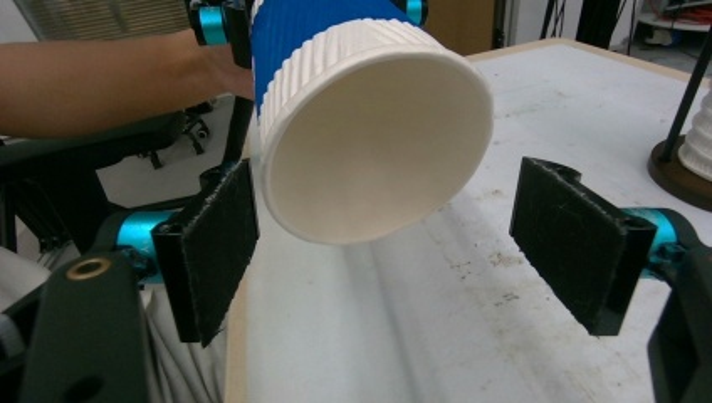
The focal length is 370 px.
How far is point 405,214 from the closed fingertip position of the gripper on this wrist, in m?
0.021

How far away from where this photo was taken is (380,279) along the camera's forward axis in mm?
248

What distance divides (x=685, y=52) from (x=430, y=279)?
8.954 ft

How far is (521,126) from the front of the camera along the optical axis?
387mm

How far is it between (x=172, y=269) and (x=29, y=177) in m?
0.443

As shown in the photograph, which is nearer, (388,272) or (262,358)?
(262,358)

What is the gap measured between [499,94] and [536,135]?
0.113 metres

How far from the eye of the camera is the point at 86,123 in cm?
34.3

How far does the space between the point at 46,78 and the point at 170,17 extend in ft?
7.701

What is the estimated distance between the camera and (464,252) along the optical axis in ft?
0.840

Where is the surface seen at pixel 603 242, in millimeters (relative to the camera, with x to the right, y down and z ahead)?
(49, 8, 72)

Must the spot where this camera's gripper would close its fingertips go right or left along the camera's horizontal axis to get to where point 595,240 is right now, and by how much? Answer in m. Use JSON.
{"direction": "right", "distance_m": 0.040}

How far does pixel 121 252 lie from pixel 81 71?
0.339m

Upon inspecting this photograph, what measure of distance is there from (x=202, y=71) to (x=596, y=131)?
37.9 cm

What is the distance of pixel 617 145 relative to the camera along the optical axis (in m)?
0.334

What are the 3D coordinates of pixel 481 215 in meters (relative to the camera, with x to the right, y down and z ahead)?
(0.097, 0.012, 0.284)

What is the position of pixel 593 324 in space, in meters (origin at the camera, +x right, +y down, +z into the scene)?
(0.050, 0.026, 0.076)

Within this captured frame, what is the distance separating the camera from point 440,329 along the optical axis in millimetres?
211

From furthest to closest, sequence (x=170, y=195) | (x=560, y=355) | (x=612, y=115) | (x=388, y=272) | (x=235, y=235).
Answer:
1. (x=170, y=195)
2. (x=612, y=115)
3. (x=388, y=272)
4. (x=560, y=355)
5. (x=235, y=235)

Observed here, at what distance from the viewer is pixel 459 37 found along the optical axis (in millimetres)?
1839

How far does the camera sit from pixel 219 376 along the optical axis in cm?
32.4

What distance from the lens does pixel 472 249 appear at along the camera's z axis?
257 millimetres

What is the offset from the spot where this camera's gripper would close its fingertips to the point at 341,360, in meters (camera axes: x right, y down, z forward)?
(-0.017, 0.083, 0.092)

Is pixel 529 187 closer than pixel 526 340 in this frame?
Yes

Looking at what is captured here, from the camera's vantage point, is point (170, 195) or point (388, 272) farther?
point (170, 195)

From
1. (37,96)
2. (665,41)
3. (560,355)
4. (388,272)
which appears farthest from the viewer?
(665,41)

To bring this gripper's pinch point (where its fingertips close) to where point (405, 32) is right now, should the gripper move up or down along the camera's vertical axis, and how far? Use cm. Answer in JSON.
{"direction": "up", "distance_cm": 5.0}
